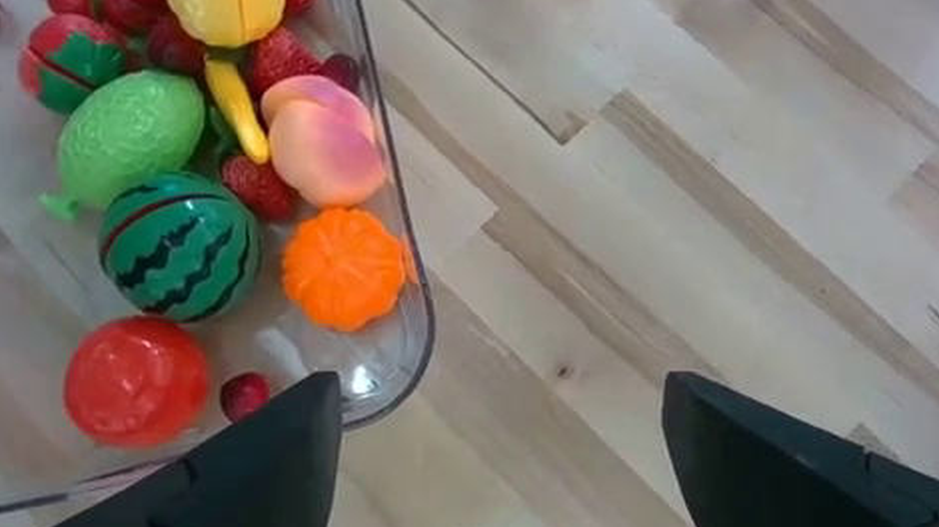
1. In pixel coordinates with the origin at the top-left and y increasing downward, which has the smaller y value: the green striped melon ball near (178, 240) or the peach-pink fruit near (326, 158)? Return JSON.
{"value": "the peach-pink fruit"}
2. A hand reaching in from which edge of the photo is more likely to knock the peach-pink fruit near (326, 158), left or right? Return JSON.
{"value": "left"}
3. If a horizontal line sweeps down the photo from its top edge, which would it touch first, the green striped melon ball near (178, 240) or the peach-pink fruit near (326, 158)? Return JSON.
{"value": "the peach-pink fruit"}
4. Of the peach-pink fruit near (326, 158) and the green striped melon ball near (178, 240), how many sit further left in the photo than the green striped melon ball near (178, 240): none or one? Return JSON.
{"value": "none"}
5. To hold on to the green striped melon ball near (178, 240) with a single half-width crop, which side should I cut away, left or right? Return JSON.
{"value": "right"}
